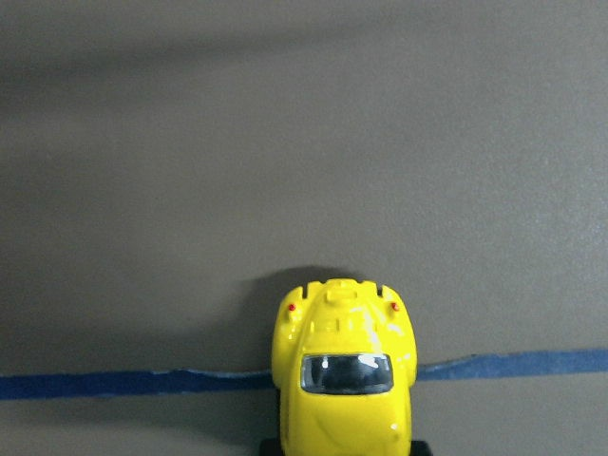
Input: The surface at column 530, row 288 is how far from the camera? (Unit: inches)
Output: 6.4 inches
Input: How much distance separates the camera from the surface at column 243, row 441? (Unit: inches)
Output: 6.8 inches
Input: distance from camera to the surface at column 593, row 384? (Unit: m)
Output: 0.166 meters
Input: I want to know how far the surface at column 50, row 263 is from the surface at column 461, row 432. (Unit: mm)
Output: 170 millimeters
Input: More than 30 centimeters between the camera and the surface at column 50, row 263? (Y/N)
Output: N
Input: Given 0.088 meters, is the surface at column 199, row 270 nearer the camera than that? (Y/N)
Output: N
